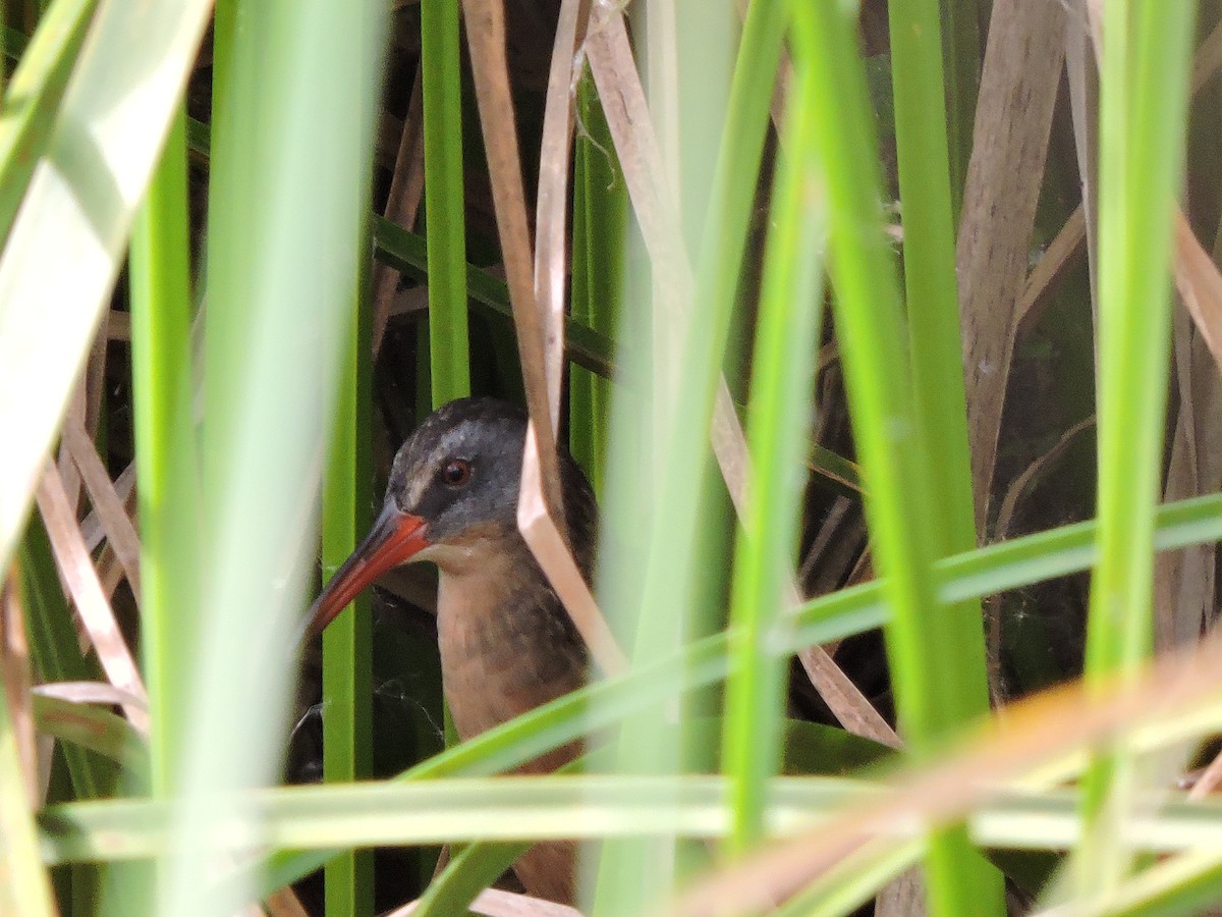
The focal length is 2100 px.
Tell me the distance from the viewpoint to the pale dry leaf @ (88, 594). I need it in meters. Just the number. 0.432
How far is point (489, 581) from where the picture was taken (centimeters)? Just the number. 58.1
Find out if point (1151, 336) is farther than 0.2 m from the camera yep
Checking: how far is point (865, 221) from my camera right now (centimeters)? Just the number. 30.6
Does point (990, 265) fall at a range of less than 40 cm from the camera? nope
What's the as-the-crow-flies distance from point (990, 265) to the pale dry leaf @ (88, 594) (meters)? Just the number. 0.225
